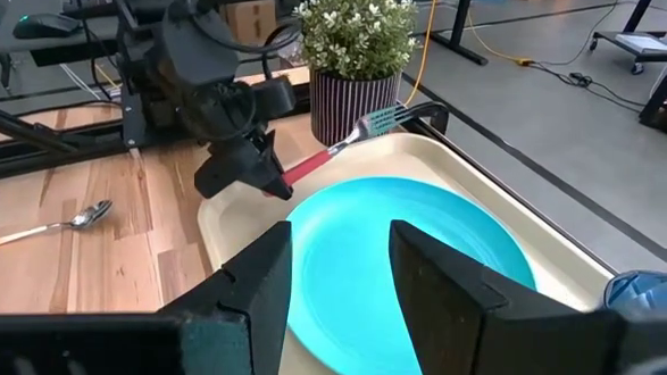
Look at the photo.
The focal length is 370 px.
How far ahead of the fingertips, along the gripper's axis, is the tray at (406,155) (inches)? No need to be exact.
approx. 16 inches
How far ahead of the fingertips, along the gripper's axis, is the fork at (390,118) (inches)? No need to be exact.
approx. 17 inches
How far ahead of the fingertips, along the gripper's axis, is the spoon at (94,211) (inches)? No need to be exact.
approx. 12 inches
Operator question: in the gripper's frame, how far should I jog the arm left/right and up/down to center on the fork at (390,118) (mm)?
103 millimeters right; 61 millimeters down
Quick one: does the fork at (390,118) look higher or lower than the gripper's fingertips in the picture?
higher
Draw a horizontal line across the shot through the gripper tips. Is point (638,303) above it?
no
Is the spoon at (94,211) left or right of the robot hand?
left
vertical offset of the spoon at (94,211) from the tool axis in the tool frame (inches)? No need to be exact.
6 inches down
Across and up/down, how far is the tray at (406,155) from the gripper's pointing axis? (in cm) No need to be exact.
13 centimeters right; 11 centimeters down
